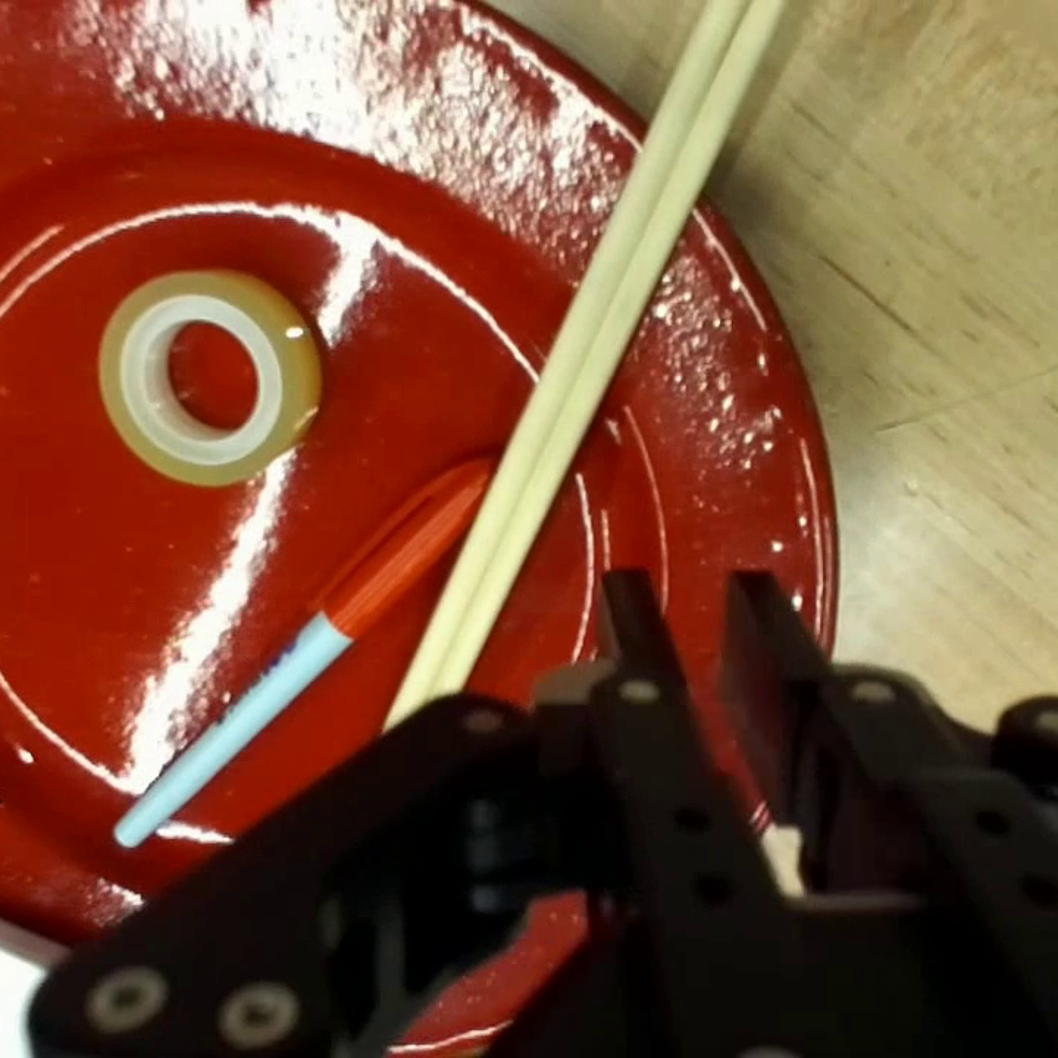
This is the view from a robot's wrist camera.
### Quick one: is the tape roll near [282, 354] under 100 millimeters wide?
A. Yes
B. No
A

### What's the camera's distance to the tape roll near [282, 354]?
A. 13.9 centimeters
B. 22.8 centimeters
B

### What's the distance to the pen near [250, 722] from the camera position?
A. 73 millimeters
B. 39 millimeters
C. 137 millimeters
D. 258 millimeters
D

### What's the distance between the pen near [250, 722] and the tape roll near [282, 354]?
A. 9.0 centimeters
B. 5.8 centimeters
A

